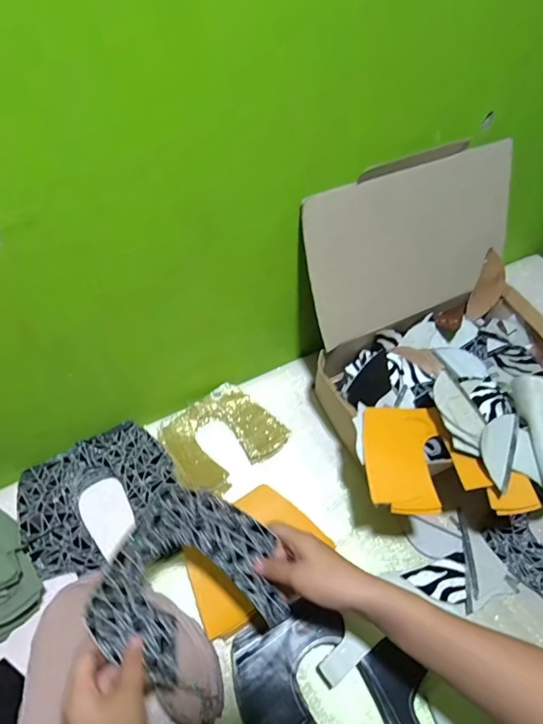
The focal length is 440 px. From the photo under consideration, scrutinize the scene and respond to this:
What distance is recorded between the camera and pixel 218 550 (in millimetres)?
435

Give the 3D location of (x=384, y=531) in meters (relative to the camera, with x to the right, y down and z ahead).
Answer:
(0.145, 0.218, 0.543)

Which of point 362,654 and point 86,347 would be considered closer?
point 362,654

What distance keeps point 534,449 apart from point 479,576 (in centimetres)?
16.6

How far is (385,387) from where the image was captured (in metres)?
0.61

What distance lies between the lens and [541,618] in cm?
47.2

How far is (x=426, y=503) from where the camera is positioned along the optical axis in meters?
0.45

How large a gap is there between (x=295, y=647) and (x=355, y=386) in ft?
1.05

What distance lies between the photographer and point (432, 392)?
0.52 meters

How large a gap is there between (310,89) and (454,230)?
314 mm

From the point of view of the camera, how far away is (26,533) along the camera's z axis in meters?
0.52

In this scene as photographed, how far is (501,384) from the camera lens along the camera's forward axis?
597 mm

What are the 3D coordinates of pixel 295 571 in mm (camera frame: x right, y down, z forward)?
(22, 193, 390)

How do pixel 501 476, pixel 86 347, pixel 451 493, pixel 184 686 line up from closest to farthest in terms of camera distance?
pixel 184 686, pixel 501 476, pixel 86 347, pixel 451 493

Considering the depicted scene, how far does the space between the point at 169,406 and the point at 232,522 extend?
253 millimetres

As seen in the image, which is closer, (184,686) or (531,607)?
(184,686)

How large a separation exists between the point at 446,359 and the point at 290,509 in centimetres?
30.1

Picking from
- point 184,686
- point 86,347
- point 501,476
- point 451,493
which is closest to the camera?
point 184,686

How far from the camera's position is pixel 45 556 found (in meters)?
0.52

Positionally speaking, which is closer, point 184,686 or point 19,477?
point 184,686

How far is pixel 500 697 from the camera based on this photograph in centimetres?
31.9

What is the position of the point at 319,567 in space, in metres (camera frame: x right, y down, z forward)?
(0.044, 0.190, 0.389)

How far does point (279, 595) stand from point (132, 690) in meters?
0.15
